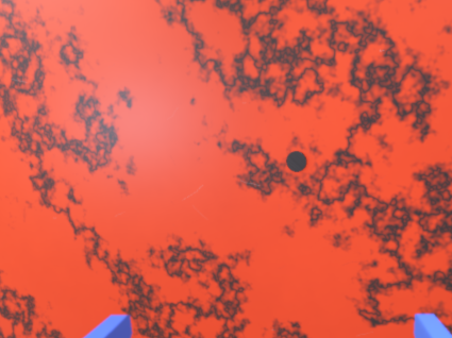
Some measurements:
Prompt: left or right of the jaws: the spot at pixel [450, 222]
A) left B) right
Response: B) right

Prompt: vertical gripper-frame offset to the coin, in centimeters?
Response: up: 0.4 cm

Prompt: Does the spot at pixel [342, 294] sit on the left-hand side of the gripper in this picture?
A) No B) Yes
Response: A) No

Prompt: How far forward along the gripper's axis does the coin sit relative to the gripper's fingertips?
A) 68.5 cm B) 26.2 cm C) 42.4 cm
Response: B) 26.2 cm

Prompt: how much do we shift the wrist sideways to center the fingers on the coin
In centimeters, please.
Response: right: 0.3 cm

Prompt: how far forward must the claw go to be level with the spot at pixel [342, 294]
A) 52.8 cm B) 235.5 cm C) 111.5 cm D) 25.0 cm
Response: D) 25.0 cm

